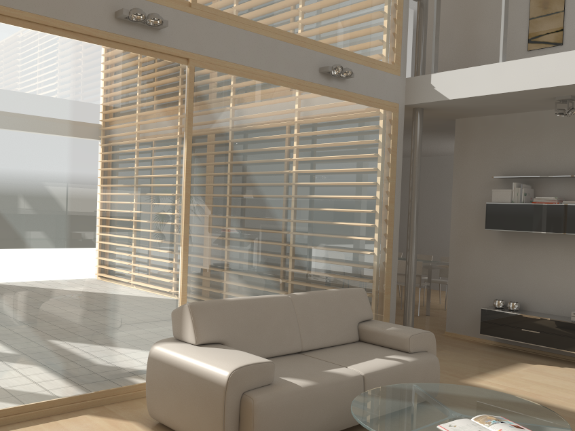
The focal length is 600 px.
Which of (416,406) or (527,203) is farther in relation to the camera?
(527,203)

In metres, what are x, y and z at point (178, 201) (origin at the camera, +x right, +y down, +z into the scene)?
(-0.86, -0.11, 4.83)

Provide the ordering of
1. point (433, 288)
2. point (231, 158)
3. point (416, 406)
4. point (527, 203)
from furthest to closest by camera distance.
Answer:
point (433, 288), point (527, 203), point (231, 158), point (416, 406)

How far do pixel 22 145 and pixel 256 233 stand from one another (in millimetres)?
2055

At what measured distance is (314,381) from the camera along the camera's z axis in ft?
12.2

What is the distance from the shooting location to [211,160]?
500cm

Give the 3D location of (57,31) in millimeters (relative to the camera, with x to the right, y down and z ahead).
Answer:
(-1554, -1243, 4162)

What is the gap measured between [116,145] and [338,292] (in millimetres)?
2063

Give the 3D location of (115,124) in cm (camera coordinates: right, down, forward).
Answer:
(-126, -66, 446)

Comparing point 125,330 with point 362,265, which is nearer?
point 125,330

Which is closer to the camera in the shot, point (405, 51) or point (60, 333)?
point (60, 333)

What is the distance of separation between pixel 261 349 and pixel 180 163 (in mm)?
1635

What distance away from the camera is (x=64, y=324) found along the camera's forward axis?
4251 mm

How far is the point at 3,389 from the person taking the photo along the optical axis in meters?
4.00

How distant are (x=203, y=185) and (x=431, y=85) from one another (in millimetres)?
2894

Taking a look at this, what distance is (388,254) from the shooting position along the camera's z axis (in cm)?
657

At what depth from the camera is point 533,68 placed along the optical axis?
18.2 feet

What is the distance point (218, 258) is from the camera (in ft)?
16.6

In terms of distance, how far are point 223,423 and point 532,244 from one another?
4.58 m

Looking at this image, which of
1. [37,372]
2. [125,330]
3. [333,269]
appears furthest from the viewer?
[333,269]

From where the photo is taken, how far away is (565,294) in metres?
6.36

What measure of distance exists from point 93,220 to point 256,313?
1351 millimetres

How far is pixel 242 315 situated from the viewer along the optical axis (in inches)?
164
